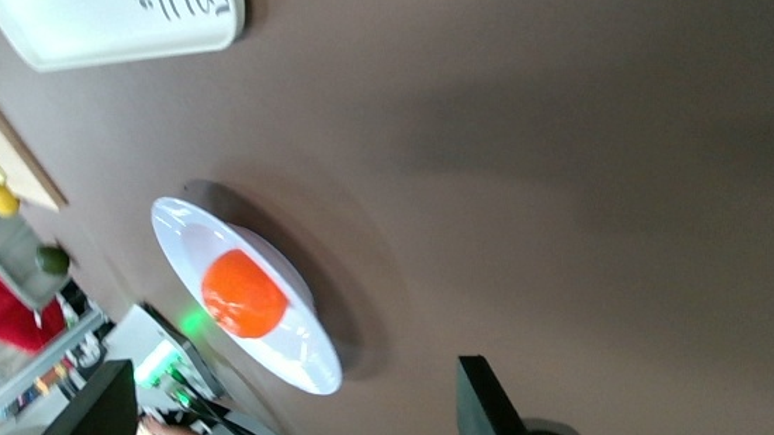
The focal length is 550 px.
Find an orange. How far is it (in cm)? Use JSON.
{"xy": [244, 299], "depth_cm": 42.0}
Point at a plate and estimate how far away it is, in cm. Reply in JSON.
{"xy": [294, 351], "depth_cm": 48.1}
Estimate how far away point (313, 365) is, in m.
0.459
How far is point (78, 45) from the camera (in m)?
0.448
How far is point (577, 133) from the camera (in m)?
0.197
